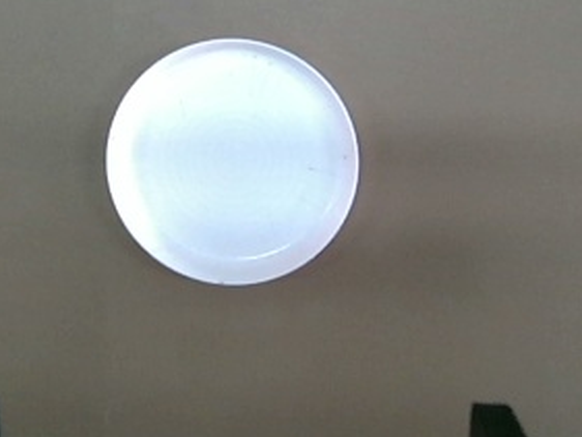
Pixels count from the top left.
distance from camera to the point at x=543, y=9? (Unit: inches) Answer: About 22.7 in.
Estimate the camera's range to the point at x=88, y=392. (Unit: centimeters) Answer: About 65.8 cm.
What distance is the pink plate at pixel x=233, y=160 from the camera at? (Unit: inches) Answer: About 23.8 in.
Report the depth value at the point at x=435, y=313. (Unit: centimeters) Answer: About 64.0 cm.
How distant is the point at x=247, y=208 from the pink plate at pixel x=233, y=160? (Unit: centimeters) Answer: About 3.8 cm.
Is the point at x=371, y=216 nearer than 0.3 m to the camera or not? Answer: No.
